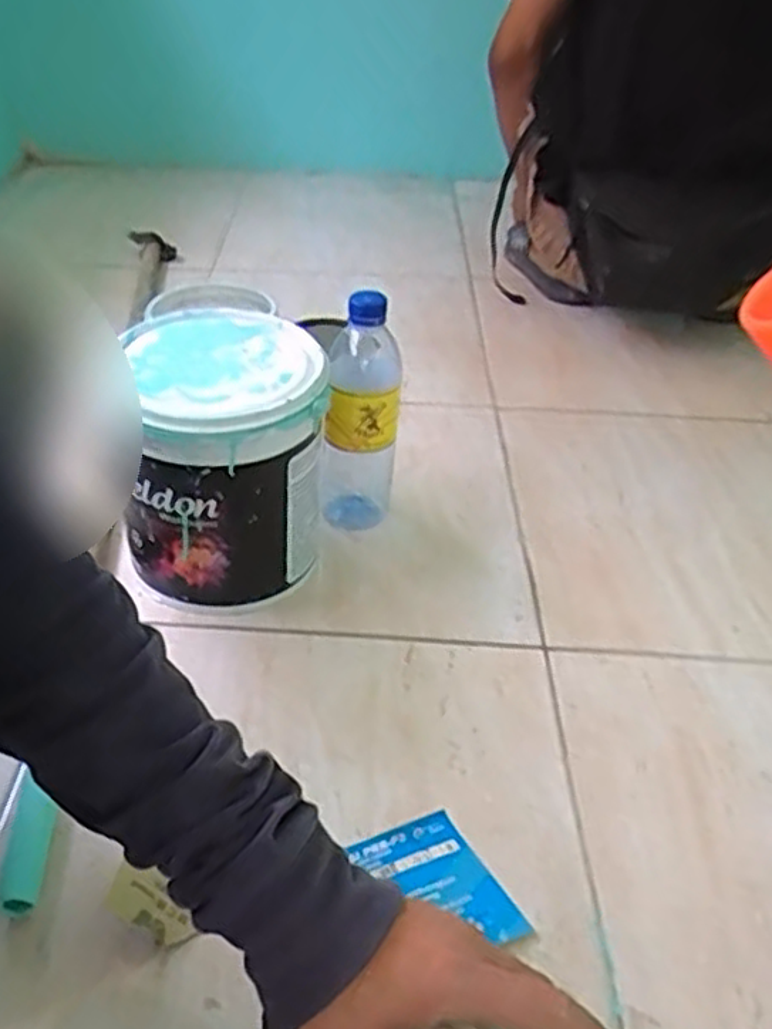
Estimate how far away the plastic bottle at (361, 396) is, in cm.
75.4
